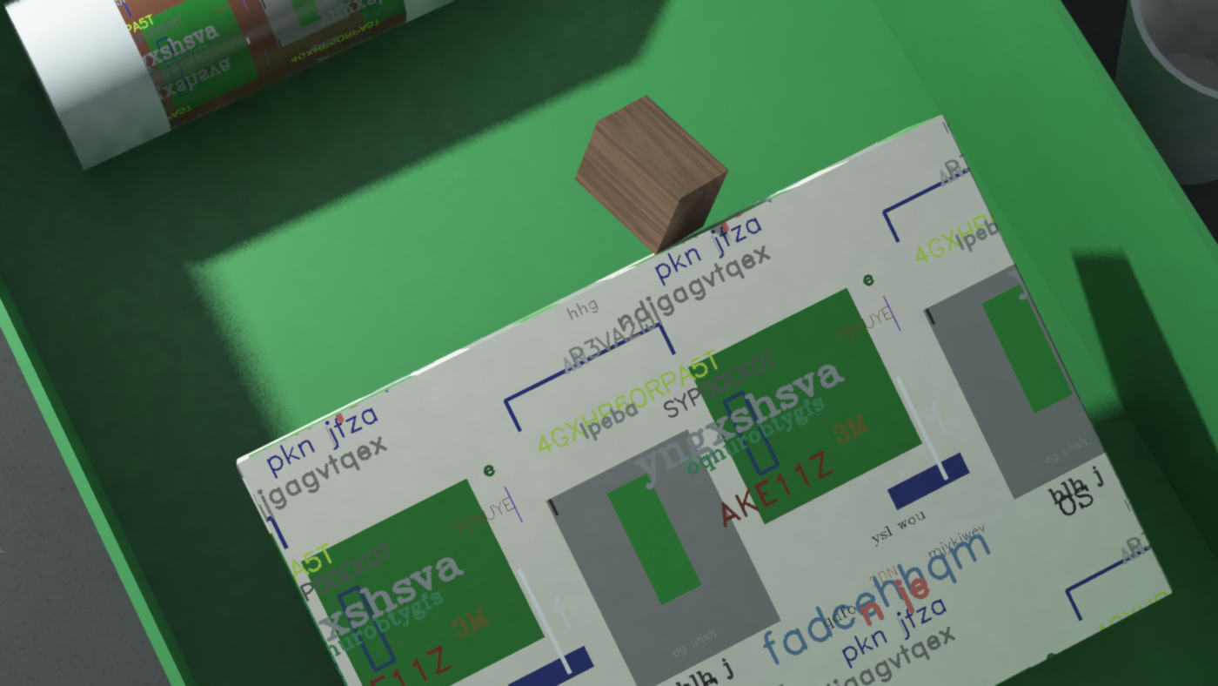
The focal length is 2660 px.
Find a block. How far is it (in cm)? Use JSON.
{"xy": [651, 174], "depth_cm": 98.3}
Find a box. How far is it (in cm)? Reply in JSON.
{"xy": [730, 467], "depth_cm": 98.5}
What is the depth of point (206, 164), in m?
1.142
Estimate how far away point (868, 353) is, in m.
0.993
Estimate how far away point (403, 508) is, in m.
0.968
